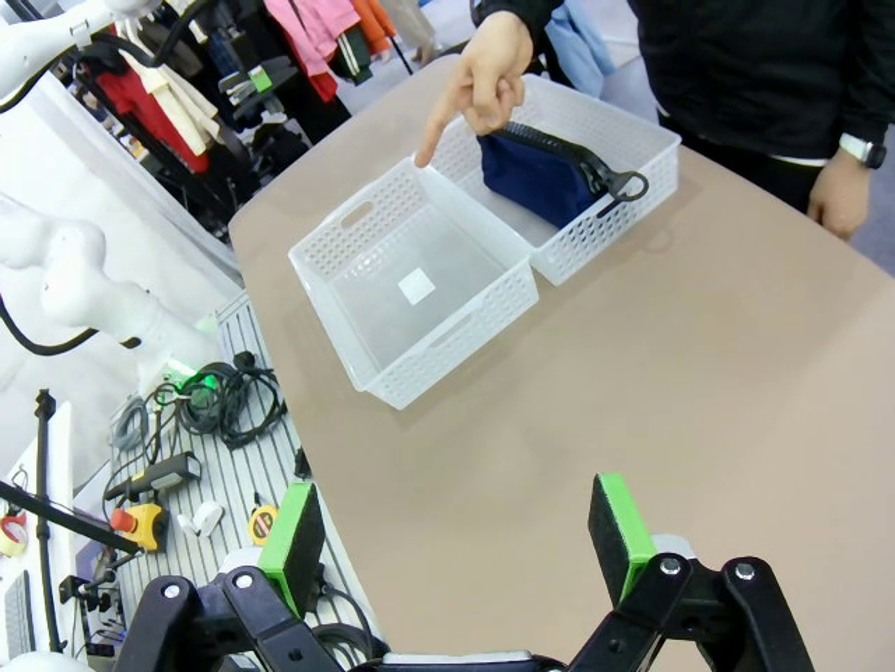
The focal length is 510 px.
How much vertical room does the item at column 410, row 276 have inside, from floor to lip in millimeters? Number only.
71
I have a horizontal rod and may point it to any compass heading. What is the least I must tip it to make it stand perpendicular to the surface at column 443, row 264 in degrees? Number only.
90
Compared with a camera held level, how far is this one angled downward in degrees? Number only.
48
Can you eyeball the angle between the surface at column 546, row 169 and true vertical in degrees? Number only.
14
